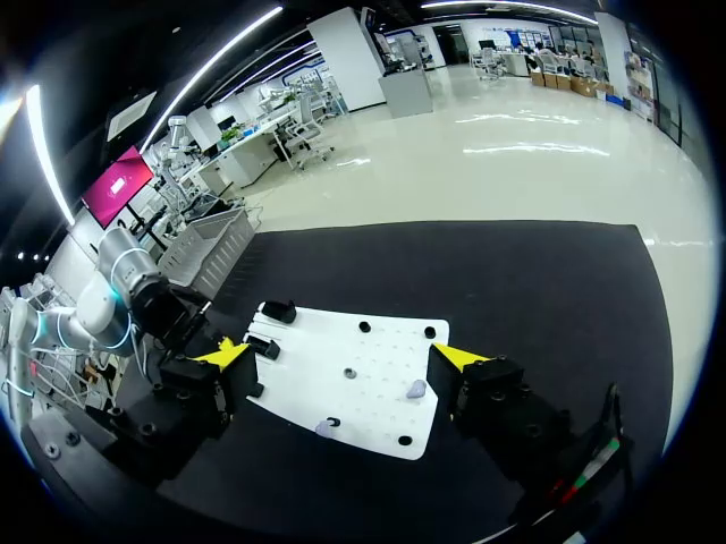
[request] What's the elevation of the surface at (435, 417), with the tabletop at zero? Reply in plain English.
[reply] Its height is 0 mm.
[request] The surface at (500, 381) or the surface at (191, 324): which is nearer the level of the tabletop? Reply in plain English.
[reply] It's the surface at (191, 324).
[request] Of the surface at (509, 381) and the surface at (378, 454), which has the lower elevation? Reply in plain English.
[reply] It's the surface at (378, 454).
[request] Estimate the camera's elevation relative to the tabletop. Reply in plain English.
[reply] It's 260 mm up.
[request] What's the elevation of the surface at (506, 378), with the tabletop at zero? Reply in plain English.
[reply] It's 180 mm up.
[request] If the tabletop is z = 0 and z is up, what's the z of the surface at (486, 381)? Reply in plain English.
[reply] Its height is 183 mm.
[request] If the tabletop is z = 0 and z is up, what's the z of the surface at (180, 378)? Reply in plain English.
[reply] It's 220 mm up.
